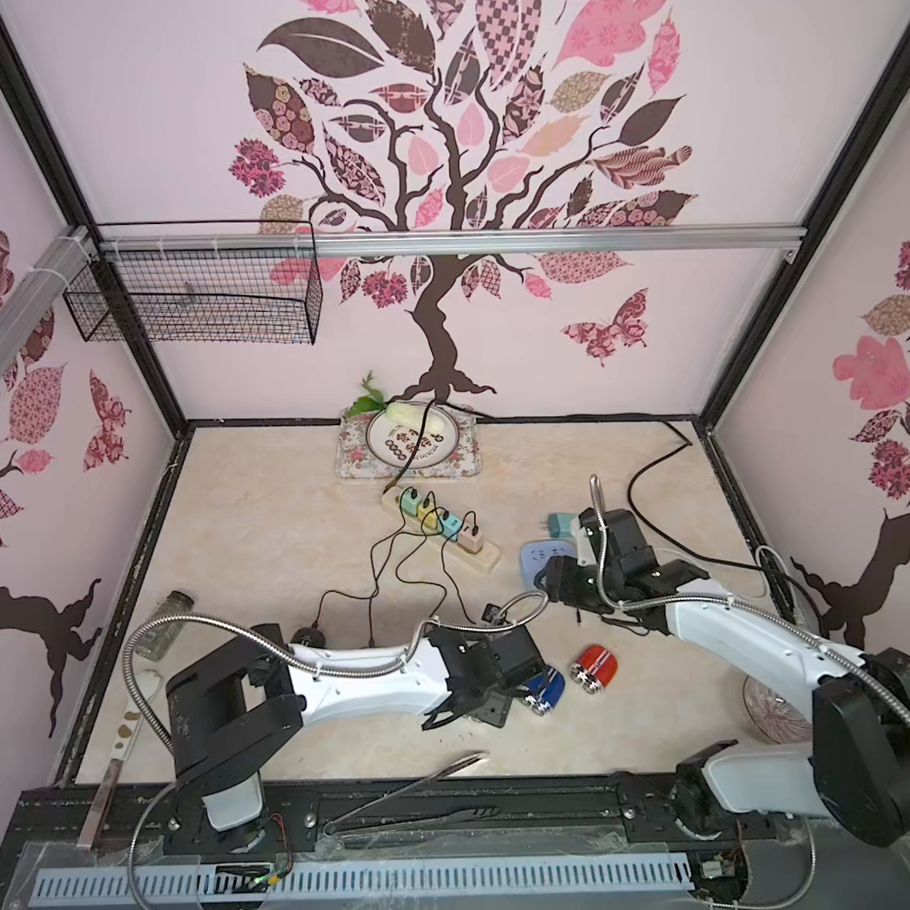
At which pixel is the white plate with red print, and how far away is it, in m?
(439, 440), 1.184 m
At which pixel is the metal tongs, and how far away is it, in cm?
(480, 757), 80.5 cm
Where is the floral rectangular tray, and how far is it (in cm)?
(354, 458), 115.9 cm
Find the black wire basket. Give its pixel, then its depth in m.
(274, 297), 0.809 m
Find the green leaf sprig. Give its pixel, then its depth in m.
(373, 401), 1.208 m
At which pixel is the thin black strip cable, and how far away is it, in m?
(436, 403), 1.237 m
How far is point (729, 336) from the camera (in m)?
1.15
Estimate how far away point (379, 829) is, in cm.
74.2
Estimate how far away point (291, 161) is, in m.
0.86
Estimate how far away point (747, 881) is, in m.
0.71
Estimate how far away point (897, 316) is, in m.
0.79
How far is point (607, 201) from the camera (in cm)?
91.8
